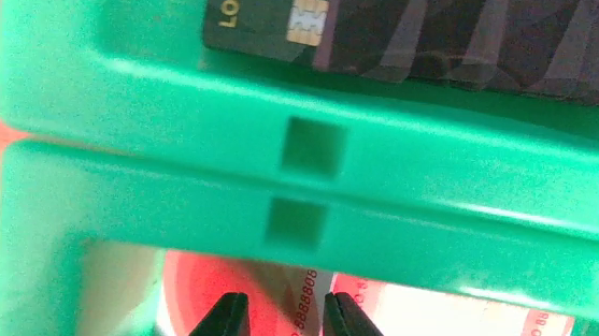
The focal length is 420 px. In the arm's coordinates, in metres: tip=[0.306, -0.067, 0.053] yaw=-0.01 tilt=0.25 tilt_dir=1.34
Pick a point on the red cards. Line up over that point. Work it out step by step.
Red cards: at (206, 282)
Going straight down, the gripper lands at: (280, 284)
Gap right in the picture ≈ -0.021 m
Gap up in the picture ≈ -0.002 m
Picture right, in the arm's axes = (cos(yaw), sin(yaw)) = (cos(-0.01), sin(-0.01)) = (1.000, -0.010)
Picture up, in the arm's axes = (-sin(yaw), cos(yaw)) = (0.010, 1.000)
Move = gap right * picture right + gap up * picture up = -0.021 * (1.000, -0.010) + (-0.002) * (0.010, 1.000) = (-0.021, -0.002) m
Goal = tip + move = (0.306, -0.067) + (-0.021, -0.002) = (0.285, -0.069) m
Distance to move = sqrt((-0.021)^2 + (-0.002)^2) = 0.021 m
Lined up before the move (within 0.02 m)? 0.021 >= 0.02, so no
